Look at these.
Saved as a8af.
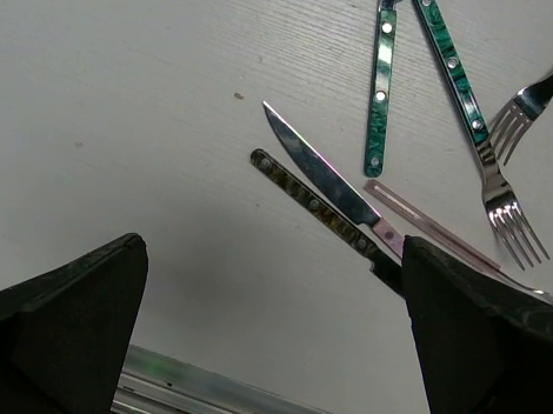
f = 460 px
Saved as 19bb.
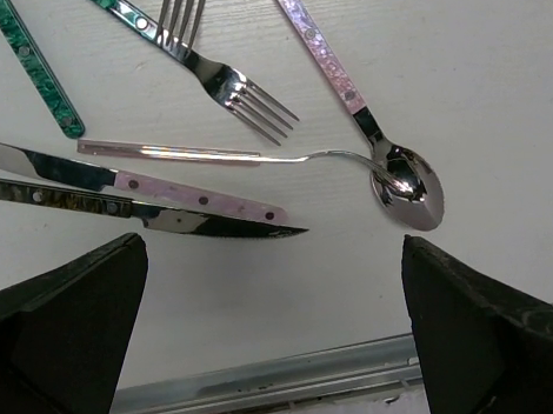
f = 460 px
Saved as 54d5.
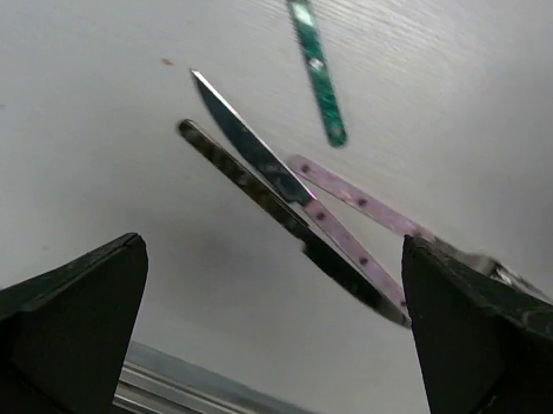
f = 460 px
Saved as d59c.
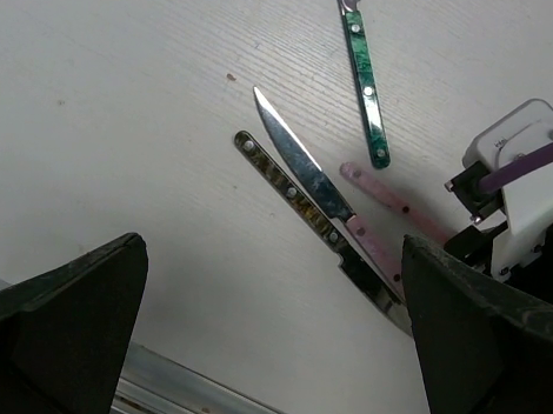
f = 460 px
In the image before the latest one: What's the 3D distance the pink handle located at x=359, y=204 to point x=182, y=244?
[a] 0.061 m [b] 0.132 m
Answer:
b
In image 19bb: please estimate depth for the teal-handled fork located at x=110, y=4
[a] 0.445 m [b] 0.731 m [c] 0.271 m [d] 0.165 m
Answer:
c
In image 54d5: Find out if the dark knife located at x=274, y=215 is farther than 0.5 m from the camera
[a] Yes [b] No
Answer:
b
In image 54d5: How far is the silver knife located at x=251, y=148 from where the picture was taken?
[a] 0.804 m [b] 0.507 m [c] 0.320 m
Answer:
c
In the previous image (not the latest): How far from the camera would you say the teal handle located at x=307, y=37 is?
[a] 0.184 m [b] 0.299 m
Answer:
b
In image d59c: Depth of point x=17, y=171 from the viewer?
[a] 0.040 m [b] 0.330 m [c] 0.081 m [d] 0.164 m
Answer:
b
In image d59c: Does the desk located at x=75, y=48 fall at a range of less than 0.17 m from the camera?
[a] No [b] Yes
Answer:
a
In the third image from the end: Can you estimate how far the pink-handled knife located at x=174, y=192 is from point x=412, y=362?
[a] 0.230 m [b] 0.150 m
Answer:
a
